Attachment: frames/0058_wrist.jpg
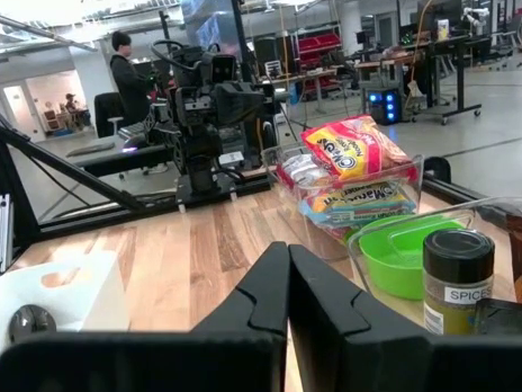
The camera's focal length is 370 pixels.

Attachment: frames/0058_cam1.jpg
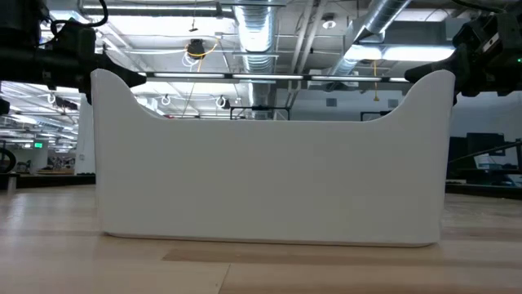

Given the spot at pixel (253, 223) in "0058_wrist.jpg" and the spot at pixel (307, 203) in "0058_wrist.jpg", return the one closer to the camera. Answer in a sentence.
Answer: Between the spot at pixel (307, 203) in "0058_wrist.jpg" and the spot at pixel (253, 223) in "0058_wrist.jpg", the nearer to the camera turns out to be the spot at pixel (307, 203) in "0058_wrist.jpg".
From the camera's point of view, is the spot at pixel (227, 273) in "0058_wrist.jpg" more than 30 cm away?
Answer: Yep
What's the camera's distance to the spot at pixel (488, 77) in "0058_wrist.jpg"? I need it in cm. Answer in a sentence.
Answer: The spot at pixel (488, 77) in "0058_wrist.jpg" has a depth from the camera of 554 cm.
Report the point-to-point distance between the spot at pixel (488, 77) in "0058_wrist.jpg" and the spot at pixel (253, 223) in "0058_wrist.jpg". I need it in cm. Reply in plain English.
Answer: Straight-line distance, the spot at pixel (488, 77) in "0058_wrist.jpg" to the spot at pixel (253, 223) in "0058_wrist.jpg": 628 cm.
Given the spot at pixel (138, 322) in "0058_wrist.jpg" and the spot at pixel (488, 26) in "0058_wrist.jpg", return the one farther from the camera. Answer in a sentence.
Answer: Of the pair the spot at pixel (138, 322) in "0058_wrist.jpg" and the spot at pixel (488, 26) in "0058_wrist.jpg", the one farther out is the spot at pixel (488, 26) in "0058_wrist.jpg".
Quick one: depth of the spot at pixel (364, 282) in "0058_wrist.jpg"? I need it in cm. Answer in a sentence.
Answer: The distance between the lens and the spot at pixel (364, 282) in "0058_wrist.jpg" is 41 cm.
